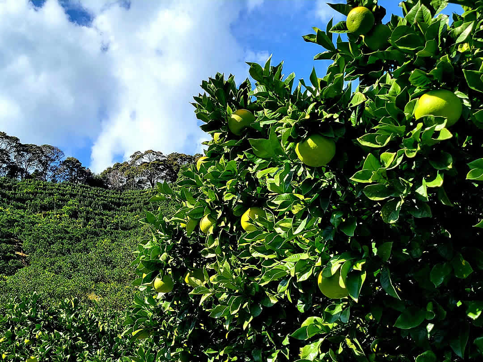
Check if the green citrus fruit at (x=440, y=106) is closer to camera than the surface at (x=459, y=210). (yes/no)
Yes.
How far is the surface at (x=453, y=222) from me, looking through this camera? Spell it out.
Ninety-two centimetres.
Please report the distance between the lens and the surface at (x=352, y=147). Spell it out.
Ninety-five centimetres.
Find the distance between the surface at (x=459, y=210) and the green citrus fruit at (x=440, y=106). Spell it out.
Twenty-eight centimetres.
